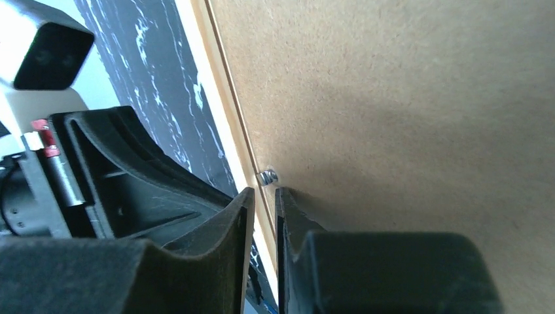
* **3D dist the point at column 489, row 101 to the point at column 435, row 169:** 2.3 cm
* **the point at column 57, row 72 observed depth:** 16.6 cm
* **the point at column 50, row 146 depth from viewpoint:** 14.7 cm
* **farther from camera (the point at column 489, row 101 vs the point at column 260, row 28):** The point at column 260, row 28
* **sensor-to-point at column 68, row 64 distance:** 16.9 cm
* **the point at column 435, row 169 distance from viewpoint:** 7.9 cm
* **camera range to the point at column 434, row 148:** 7.6 cm
